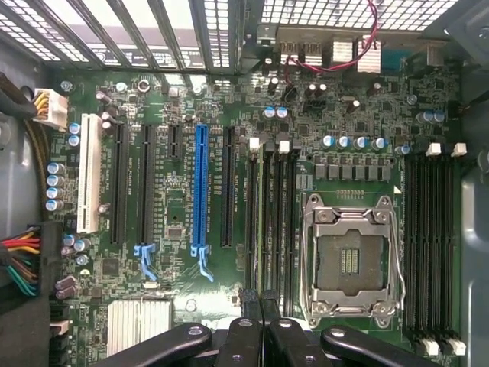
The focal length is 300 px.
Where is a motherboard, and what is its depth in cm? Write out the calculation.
Position in the image: (306, 187)
Endpoints: (50, 216), (458, 215)
Apparent size = sqrt((458 - 50)^2 + (216 - 215)^2) = 408 px
Real size ≈ 32.0 cm
Depth = focal length * real size / apparent size = 300 * 32.0 / 408 = 23.5 cm
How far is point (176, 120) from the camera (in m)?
0.23
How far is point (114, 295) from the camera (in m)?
0.23
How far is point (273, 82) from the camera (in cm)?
22.4
